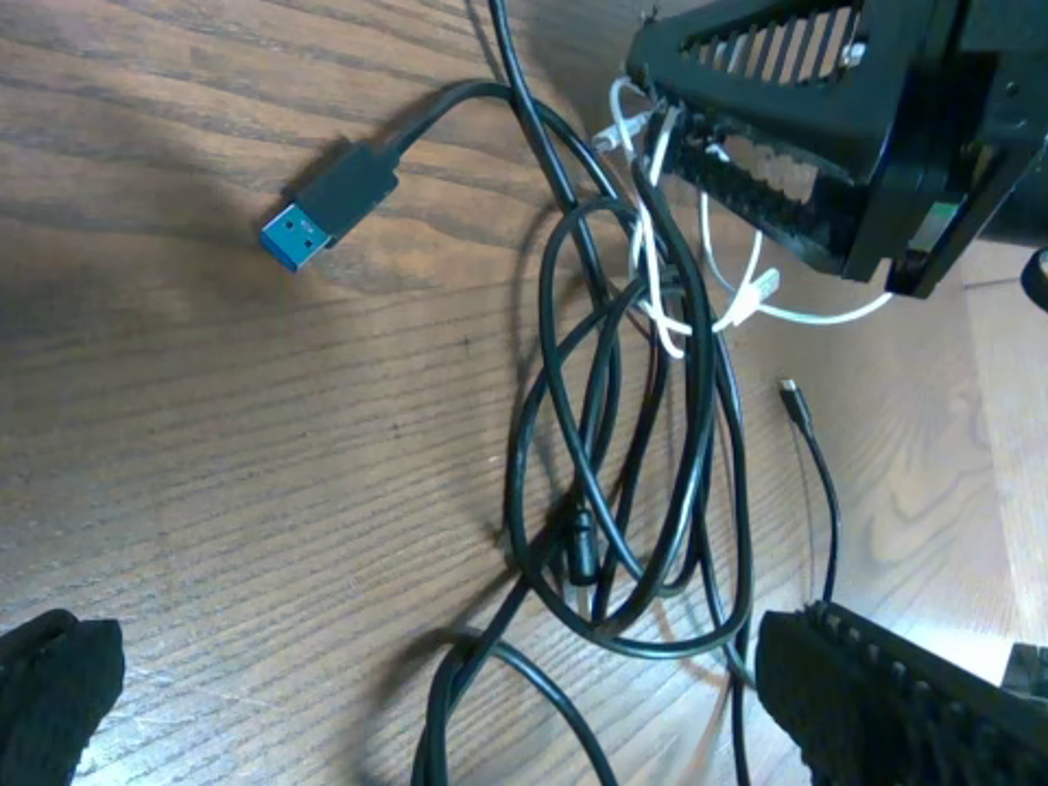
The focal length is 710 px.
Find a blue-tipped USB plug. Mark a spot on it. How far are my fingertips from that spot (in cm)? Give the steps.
Where the fingertips would meet: at (433, 645), depth ≈ 9.5 cm
Blue-tipped USB plug: at (330, 206), depth ≈ 17.5 cm
Ahead = object depth - fingertip depth = 17.5 - 9.5 = 8.0 cm
Right of the fingertips ≈ -2.6 cm
Down from the fingertips ≈ -8.0 cm
Total distance = √(ahead² + right² + down²) = √(8.0² + (-2.6)² + (-8.0)²) = 11.6 cm
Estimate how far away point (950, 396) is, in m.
0.675
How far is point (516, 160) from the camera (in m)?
0.238
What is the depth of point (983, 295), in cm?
76.7
